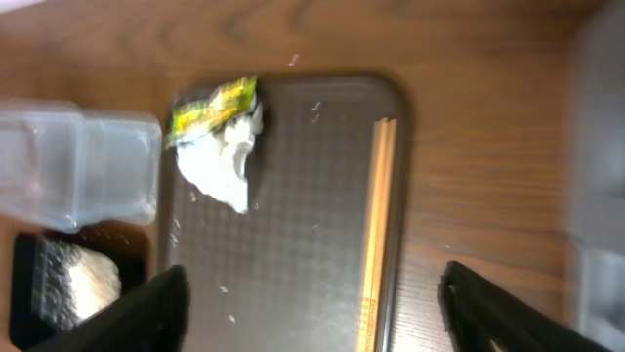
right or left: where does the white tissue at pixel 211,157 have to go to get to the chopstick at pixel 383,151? right
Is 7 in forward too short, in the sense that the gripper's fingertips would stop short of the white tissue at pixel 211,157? Yes.
